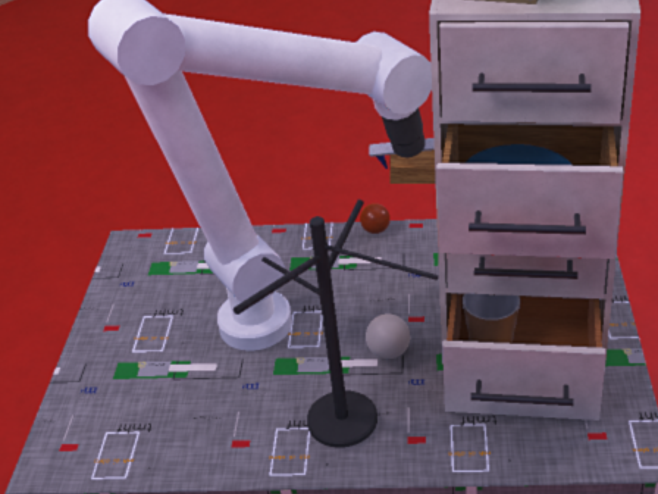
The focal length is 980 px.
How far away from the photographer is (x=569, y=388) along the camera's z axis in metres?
1.388

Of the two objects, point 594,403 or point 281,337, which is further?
point 281,337

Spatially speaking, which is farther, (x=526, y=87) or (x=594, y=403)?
(x=594, y=403)

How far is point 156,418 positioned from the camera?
152.5cm

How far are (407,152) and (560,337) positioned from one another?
0.386m

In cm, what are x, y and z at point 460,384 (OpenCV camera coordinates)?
(19.0, 19.8, 142.0)

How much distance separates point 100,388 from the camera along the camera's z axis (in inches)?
62.48

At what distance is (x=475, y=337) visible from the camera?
1498mm

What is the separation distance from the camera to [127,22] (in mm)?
1231

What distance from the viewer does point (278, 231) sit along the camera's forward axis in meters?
1.872

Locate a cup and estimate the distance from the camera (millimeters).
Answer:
(491, 310), 1542 millimeters

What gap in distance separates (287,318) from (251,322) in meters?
0.059

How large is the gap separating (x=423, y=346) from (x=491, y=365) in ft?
0.712

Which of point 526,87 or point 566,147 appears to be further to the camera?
point 566,147

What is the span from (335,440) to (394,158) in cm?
49.6

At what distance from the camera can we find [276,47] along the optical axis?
134.6 centimetres

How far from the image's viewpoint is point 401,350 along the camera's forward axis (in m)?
1.543

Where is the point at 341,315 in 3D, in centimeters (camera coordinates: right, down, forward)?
(2.2, 11.5, 166.7)

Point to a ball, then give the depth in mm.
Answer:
(388, 335), 1529 mm

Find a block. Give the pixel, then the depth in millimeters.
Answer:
(413,168), 1651 millimeters
